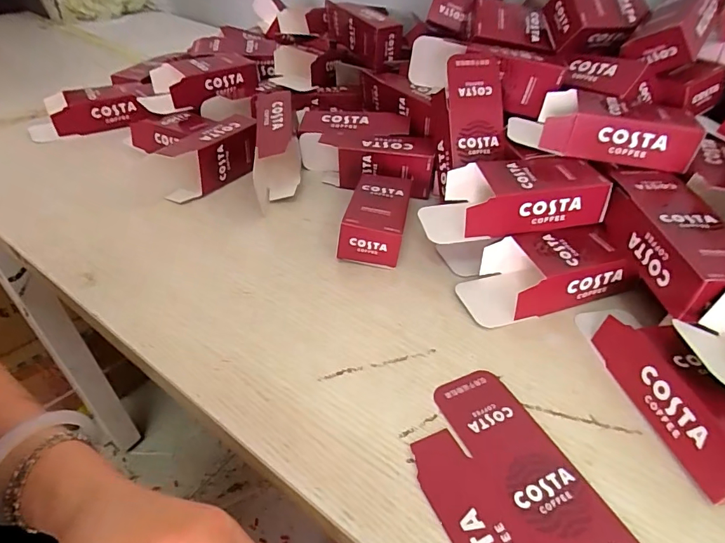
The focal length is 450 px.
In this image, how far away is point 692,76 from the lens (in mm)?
447

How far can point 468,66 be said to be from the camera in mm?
449

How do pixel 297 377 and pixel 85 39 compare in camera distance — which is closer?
pixel 297 377

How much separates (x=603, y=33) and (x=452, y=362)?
1.341 ft

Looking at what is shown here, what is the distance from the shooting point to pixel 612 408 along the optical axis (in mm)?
312

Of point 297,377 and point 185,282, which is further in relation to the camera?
point 185,282

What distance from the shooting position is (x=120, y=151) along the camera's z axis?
595 millimetres

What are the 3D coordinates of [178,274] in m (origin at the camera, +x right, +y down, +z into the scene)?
(-0.169, 0.003, 0.410)

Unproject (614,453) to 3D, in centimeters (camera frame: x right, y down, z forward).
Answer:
(16.3, 11.7, 28.8)

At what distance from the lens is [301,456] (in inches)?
11.00

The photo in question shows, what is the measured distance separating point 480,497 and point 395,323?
148 mm

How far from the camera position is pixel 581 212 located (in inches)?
15.75

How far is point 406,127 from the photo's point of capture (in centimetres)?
54.3

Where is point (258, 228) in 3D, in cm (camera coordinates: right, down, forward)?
(-11.0, -4.5, 47.4)

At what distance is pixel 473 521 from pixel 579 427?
0.104 m

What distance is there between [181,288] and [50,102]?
0.438 meters

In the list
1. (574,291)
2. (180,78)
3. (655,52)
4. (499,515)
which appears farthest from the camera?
(180,78)

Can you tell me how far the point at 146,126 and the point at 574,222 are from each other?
0.521 meters

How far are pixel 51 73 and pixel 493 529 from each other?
1.247m

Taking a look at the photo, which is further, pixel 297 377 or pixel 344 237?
pixel 344 237

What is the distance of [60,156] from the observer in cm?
57.1

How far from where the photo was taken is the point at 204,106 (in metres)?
0.603

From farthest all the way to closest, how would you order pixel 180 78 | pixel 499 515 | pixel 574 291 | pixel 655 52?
pixel 180 78
pixel 655 52
pixel 574 291
pixel 499 515
